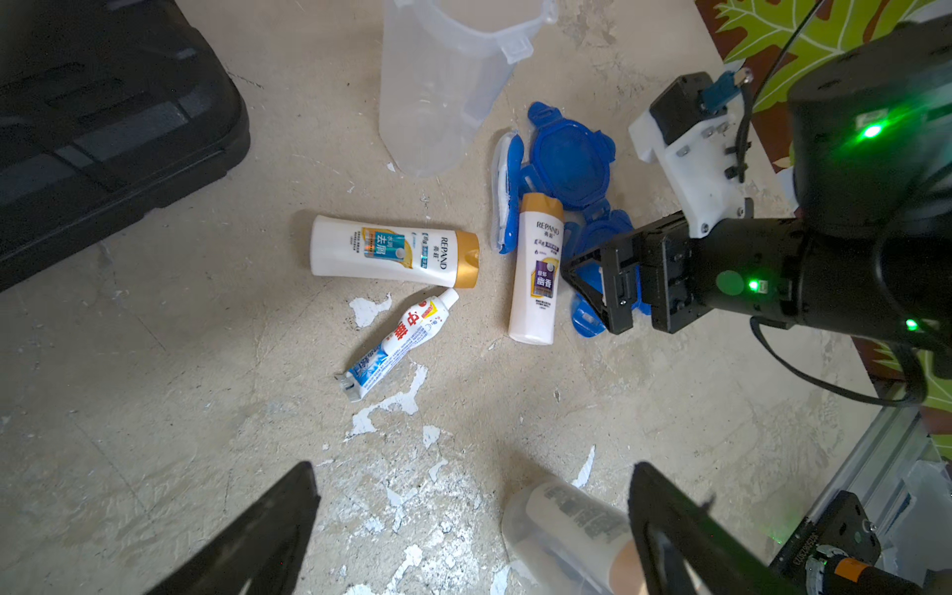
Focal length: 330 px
Determine the left-right offset of the white orange-capped plastic bottle at pixel <392, 251> from the fingertips. Answer in inches.
Compared with the fingertips, the white orange-capped plastic bottle at pixel <392, 251> sits off to the side by 2.2 inches left.
how much further does the gripper need to advance to be level with the white orange-capped plastic bottle at pixel <392, 251>
Answer in inches.
Projected onto the approach axis, the distance from the fingertips to the white orange-capped plastic bottle at pixel <392, 251> comes to 6.2 inches.
Homework: in the wrist camera image, how far above or below the gripper axis is the white orange-capped plastic bottle at pixel <392, 251>, in inches?
According to the wrist camera, the white orange-capped plastic bottle at pixel <392, 251> sits relative to the claw's center line at 0.3 inches up.
